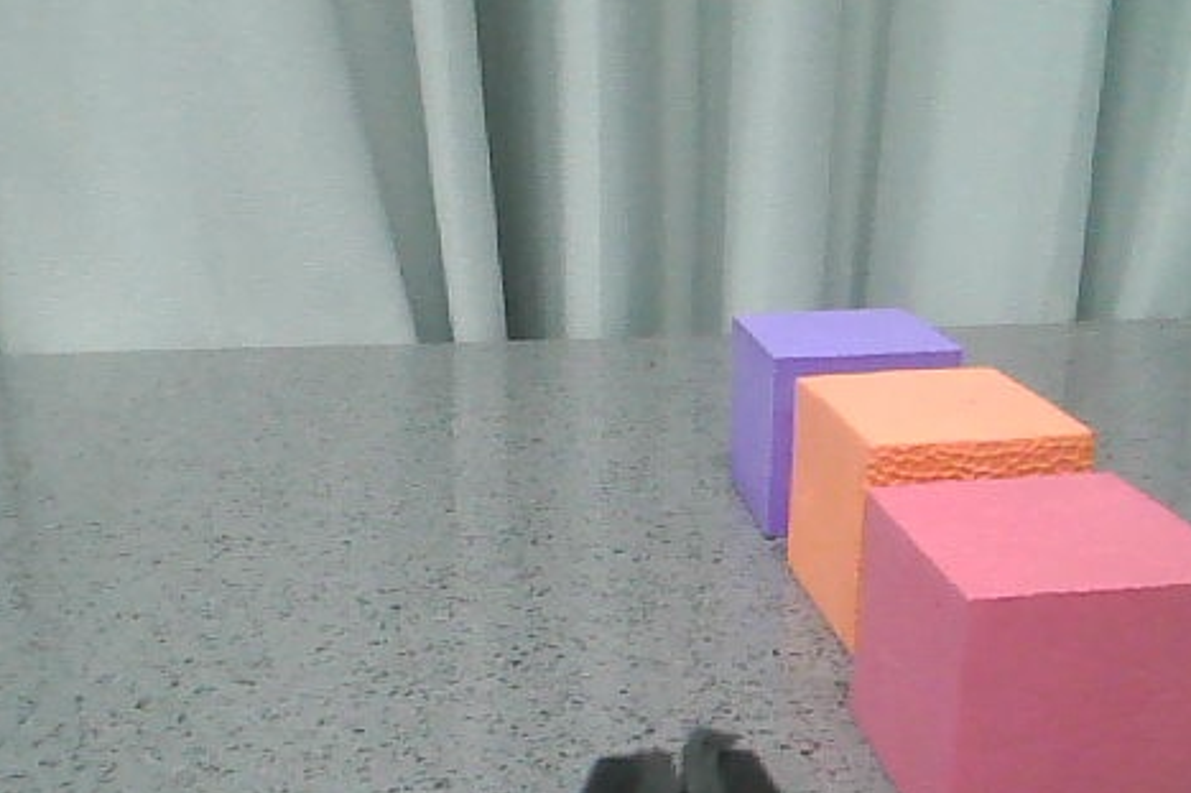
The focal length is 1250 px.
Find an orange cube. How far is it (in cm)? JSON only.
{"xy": [924, 460], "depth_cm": 30.6}
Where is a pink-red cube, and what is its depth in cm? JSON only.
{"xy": [1052, 659], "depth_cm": 23.6}
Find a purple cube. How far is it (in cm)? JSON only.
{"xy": [840, 340], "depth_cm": 39.8}
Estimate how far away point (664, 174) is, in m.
0.657
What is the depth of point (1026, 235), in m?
0.658
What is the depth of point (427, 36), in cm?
58.7
